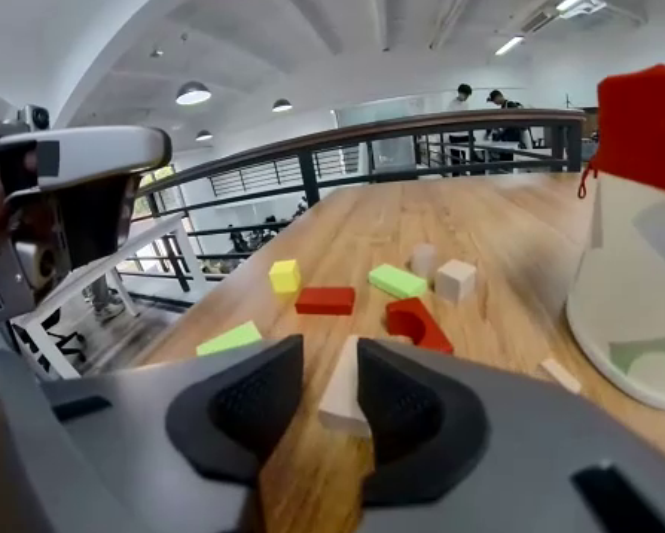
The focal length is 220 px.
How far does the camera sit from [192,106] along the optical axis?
4.331m

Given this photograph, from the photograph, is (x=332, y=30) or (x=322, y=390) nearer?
(x=322, y=390)

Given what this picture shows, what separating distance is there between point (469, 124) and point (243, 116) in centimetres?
619.1

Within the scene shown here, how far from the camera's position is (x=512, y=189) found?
483mm

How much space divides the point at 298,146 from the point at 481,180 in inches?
29.89

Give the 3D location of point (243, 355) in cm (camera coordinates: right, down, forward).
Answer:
(-3.4, 3.5, 8.2)

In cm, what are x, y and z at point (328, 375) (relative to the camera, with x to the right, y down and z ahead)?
(-0.4, 8.8, 17.6)

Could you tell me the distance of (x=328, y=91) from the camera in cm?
465.7

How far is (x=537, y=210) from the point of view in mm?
346

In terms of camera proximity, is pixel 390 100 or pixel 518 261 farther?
pixel 390 100

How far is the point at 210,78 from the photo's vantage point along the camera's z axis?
3547 mm

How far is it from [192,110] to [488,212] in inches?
268.06

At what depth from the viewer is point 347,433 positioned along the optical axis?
13.0cm

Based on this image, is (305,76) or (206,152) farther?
(206,152)

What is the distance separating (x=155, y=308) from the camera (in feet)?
5.218

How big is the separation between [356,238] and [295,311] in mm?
194

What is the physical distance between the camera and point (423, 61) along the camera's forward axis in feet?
12.773
